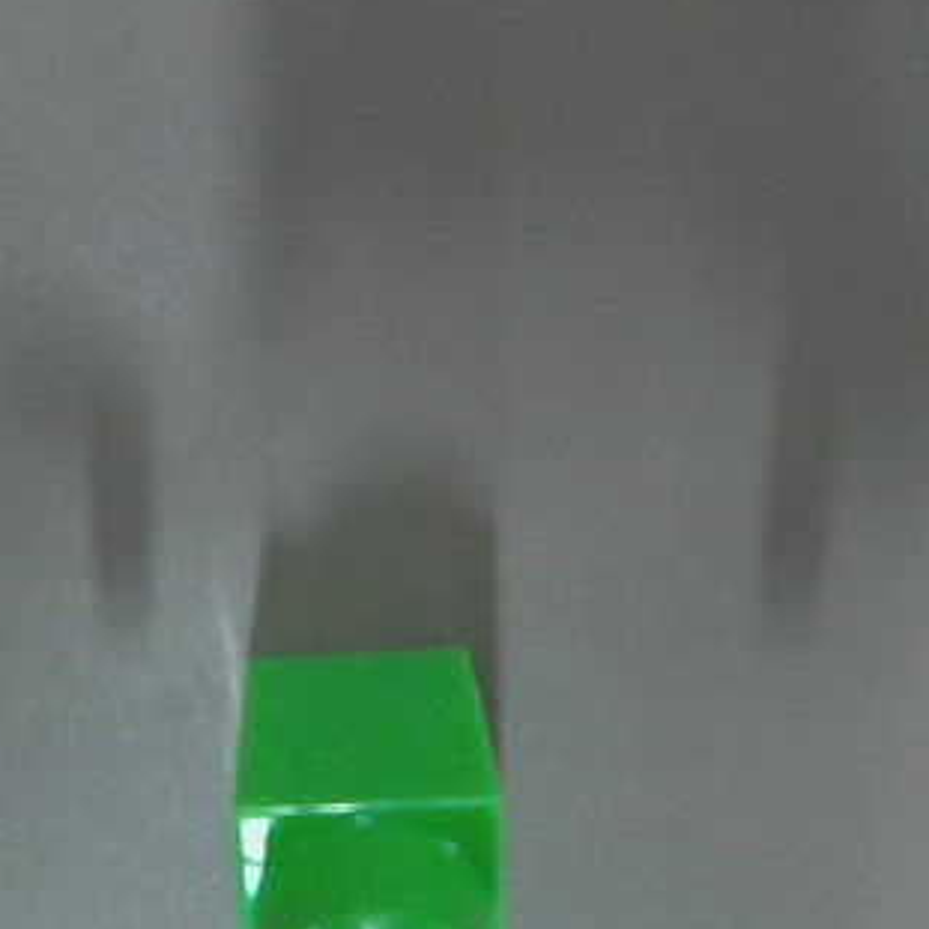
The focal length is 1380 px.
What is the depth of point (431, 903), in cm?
14.5
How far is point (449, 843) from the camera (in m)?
0.154
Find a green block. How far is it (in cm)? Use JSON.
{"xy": [368, 805], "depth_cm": 15.6}
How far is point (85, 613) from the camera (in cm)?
19.2
